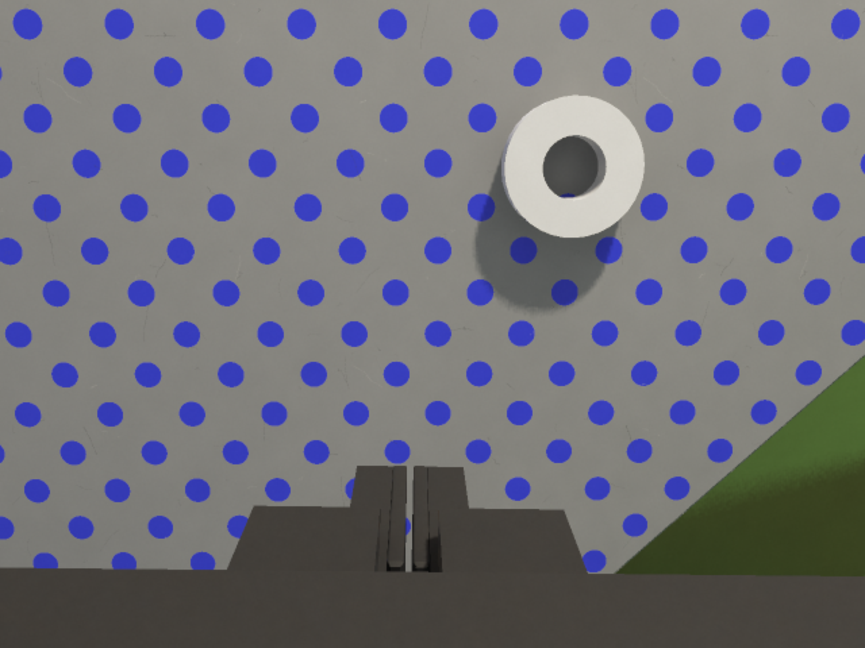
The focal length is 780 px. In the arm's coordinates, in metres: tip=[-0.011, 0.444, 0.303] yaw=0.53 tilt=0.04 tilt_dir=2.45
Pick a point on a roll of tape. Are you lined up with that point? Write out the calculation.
Roll of tape: pixel (608, 182)
Where the gripper would land: (421, 257)
Offset right in the image ≈ 0.093 m
Offset up in the image ≈ 0.043 m
Image right, in the arm's axes = (cos(yaw), sin(yaw)) = (cos(0.53), sin(0.53)) = (0.863, 0.506)
Image up, in the arm's axes = (-sin(yaw), cos(yaw)) = (-0.506, 0.863)
Move = offset right × image right + offset up × image up = 0.093 × (0.863, 0.506) + 0.043 × (-0.506, 0.863) = (0.059, 0.084) m
New position = tip + move = (-0.011, 0.444) + (0.059, 0.084) = (0.048, 0.528) m
Distance to move = √(0.059² + 0.084²) = 0.103 m
Lined up (within 0.02 m)? 0.103 ≥ 0.02, so no
